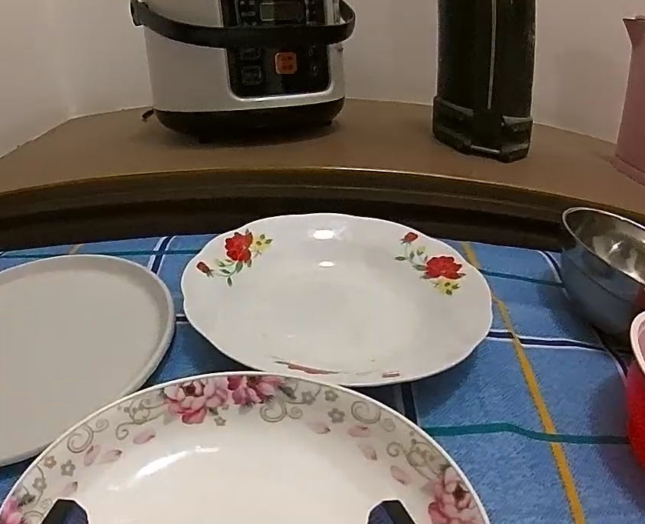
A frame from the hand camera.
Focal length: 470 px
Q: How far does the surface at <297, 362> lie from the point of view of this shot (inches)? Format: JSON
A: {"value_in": 9.3}
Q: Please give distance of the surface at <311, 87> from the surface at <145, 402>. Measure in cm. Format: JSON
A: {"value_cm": 36.6}
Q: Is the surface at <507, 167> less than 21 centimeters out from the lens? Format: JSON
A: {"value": false}
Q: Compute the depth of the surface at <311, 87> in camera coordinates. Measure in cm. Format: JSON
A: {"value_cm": 45.3}
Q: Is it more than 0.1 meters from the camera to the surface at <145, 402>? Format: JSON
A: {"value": true}
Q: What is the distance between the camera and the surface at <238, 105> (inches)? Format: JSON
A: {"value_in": 16.8}
